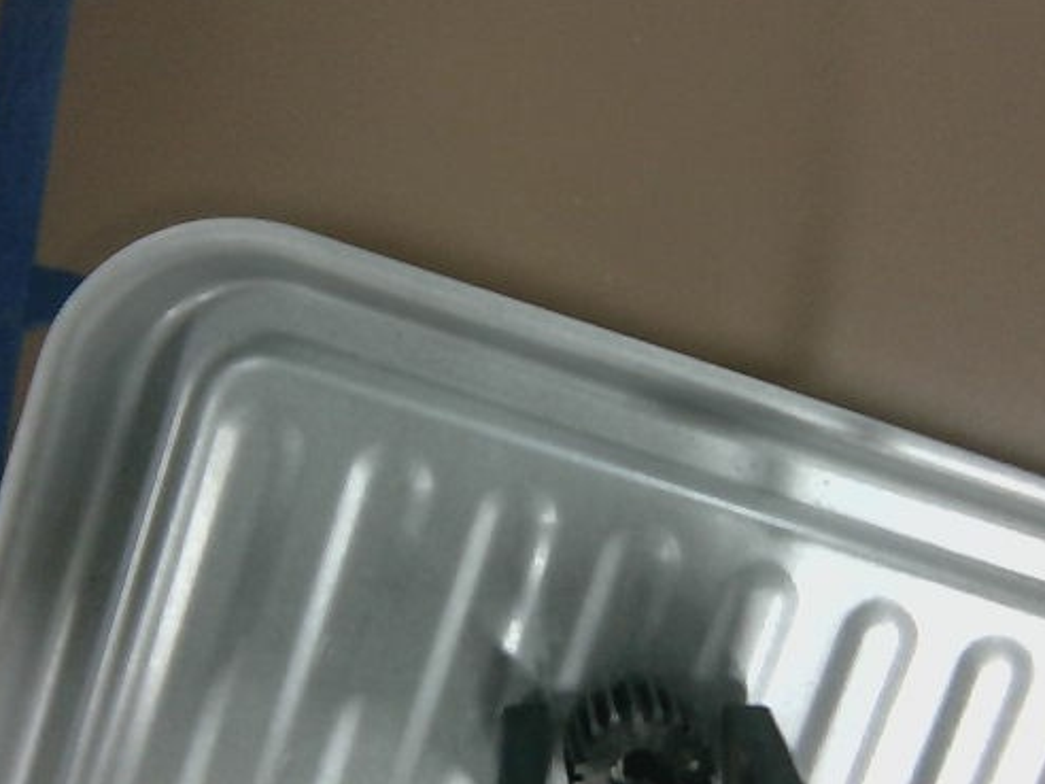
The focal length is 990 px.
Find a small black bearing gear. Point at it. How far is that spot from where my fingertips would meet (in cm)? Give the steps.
Where the fingertips would meet: at (635, 768), depth: about 16.0 cm
Small black bearing gear: at (636, 757), depth: about 14.6 cm
Ahead = object depth - fingertip depth = 14.6 - 16.0 = -1.4 cm
Right of the fingertips: about -0.1 cm
Down from the fingertips: about -0.7 cm
Distance = sqrt(ahead^2 + right^2 + down^2) = sqrt((-1.4)^2 + (-0.1)^2 + (-0.7)^2) = 1.6 cm
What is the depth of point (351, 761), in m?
0.15
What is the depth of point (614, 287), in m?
0.15
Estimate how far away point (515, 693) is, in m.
0.15
